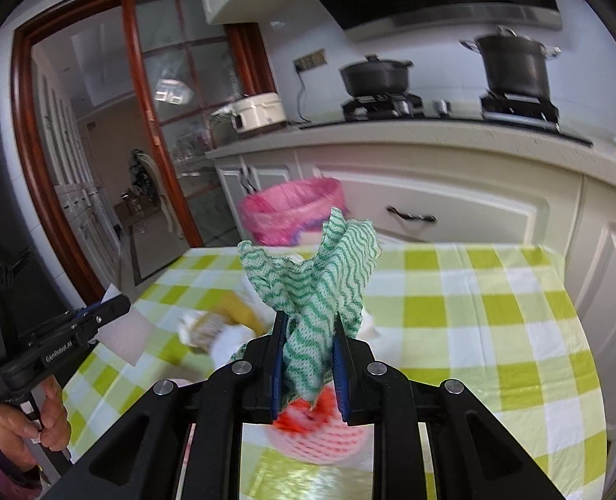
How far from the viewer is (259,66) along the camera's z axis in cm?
135.6

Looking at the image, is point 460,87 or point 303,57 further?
point 303,57

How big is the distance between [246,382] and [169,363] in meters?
0.33

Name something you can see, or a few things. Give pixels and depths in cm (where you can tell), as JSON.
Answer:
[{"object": "pink net", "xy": [322, 434]}, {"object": "green-and-white wavy-patterned cleaning cloth", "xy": [322, 274], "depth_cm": 12.2}]

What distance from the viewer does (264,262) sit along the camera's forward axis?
0.444 ft

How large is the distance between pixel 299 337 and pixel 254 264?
0.172 feet

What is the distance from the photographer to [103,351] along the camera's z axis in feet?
1.12

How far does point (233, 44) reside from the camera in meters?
1.23

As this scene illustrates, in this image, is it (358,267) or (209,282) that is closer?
(358,267)

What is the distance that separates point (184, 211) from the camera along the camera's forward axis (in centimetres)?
138.7

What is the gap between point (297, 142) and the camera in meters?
0.68

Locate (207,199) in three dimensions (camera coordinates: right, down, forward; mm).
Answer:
(-642, -327, 1521)

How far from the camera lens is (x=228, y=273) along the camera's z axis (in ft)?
1.59

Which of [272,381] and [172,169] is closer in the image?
[272,381]

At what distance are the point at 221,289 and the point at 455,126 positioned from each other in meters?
0.51

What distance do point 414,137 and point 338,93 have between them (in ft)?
3.11

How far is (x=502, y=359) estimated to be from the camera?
0.654ft

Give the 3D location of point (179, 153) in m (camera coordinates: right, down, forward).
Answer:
(-0.767, -0.588, 1.315)
